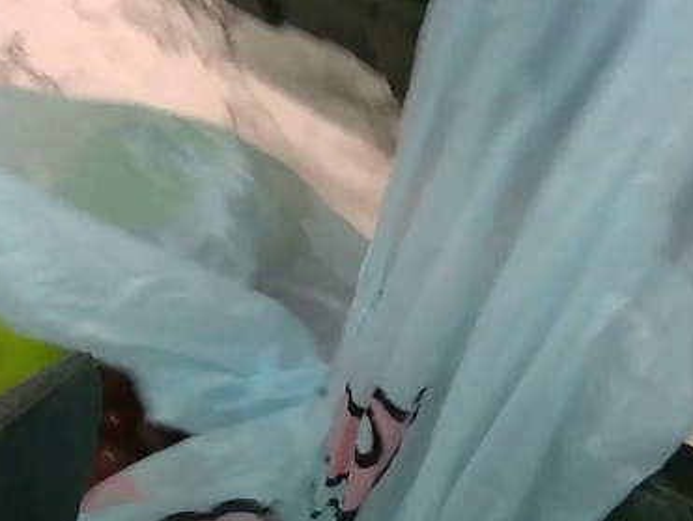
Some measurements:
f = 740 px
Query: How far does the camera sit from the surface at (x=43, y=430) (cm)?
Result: approx. 11.7 cm
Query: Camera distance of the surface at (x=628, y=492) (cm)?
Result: approx. 8.2 cm
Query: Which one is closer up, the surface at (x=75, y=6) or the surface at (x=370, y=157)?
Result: the surface at (x=370, y=157)
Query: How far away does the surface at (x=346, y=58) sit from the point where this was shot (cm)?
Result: approx. 36.4 cm
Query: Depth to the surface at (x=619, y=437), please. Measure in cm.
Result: approx. 7.8 cm
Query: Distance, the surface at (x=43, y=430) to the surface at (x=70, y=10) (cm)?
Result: approx. 36.4 cm
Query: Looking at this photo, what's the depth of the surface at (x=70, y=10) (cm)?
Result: approx. 41.8 cm
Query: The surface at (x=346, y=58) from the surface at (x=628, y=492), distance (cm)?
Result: approx. 31.0 cm
